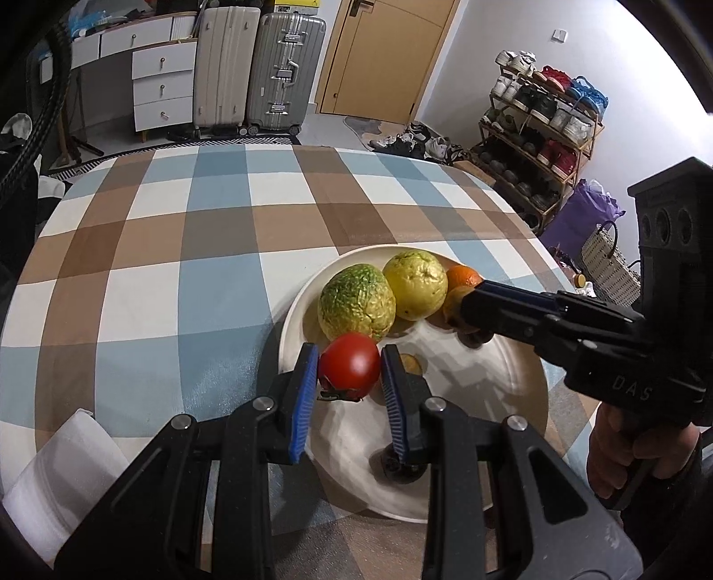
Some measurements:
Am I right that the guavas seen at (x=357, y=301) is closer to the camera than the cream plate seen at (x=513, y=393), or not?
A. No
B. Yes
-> B
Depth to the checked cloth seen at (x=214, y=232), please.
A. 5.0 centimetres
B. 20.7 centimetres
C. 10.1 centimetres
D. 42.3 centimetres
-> B
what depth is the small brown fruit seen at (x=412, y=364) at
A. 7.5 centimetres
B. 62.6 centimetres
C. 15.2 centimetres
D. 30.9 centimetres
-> C
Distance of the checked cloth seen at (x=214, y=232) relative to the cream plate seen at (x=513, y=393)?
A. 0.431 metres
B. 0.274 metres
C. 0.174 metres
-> B
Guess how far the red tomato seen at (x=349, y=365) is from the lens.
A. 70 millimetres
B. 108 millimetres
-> B
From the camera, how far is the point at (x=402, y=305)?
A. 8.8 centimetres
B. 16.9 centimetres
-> B
